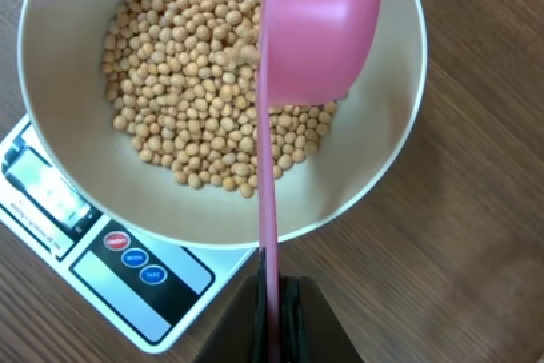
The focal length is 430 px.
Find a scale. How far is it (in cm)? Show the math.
Position in the image: (148, 280)
Opposite edges: (9, 135), (205, 306)
Apparent size = √((205 − 9)² + (306 − 135)²) = 260 px
True size ≈ 15.1 cm
Distance from the camera = focal length × true size / apparent size = 430 × 15.1 / 260 = 25.0 cm
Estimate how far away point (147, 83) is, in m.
0.220
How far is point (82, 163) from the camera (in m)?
0.180
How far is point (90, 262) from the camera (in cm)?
24.6
